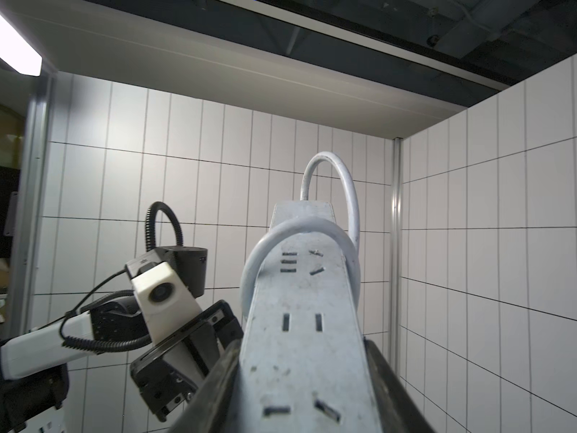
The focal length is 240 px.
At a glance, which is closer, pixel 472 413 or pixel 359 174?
pixel 472 413

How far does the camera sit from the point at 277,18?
1.713m

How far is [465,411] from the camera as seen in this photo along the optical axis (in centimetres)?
59.4

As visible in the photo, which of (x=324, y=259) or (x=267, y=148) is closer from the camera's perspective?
(x=324, y=259)

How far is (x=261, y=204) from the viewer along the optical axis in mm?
748

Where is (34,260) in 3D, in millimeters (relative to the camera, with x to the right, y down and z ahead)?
(-582, 94, 590)

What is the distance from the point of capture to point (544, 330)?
1.491ft

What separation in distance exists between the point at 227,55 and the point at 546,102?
2.313m

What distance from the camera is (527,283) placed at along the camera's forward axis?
0.486 m

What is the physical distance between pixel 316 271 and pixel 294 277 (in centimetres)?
1.2

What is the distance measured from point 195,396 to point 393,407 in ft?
0.180

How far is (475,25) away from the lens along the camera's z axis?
1.942m

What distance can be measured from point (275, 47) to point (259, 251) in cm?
257.9

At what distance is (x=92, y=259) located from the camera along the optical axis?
626 millimetres

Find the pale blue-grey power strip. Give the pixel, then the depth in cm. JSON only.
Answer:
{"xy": [303, 329], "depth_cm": 9.1}

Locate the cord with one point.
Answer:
(258, 258)

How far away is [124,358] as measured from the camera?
639 mm

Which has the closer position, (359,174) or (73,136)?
(73,136)

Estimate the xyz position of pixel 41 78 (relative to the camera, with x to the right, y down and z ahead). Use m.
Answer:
(-0.563, -0.294, 0.587)
